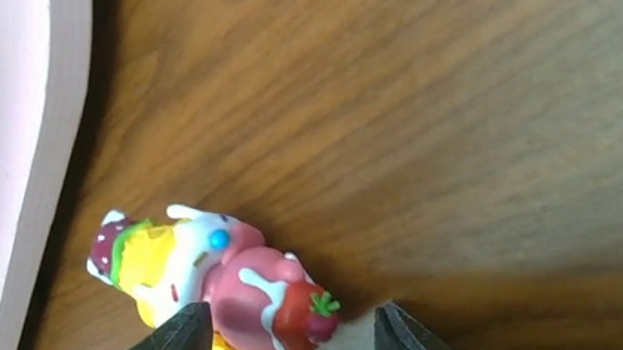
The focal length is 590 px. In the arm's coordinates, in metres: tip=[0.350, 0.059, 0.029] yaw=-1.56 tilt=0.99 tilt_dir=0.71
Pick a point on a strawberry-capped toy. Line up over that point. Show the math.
Strawberry-capped toy: at (214, 258)
Going straight down, the gripper lands at: (291, 315)
Gap right in the image ≈ -0.018 m
Gap up in the image ≈ 0.014 m
Image right, in the arm's axes = (cos(yaw), sin(yaw)) = (cos(-1.56), sin(-1.56)) = (0.011, -1.000)
Image up, in the arm's axes = (-sin(yaw), cos(yaw)) = (1.000, 0.011)
Move = gap right * image right + gap up * image up = -0.018 * (0.011, -1.000) + 0.014 * (1.000, 0.011) = (0.014, 0.018) m
Goal = tip + move = (0.350, 0.059) + (0.014, 0.018) = (0.364, 0.077) m
Distance to move = sqrt(0.014^2 + 0.018^2) = 0.023 m
Lined up to begin with (within 0.02 m)? 0.023 >= 0.02, so no
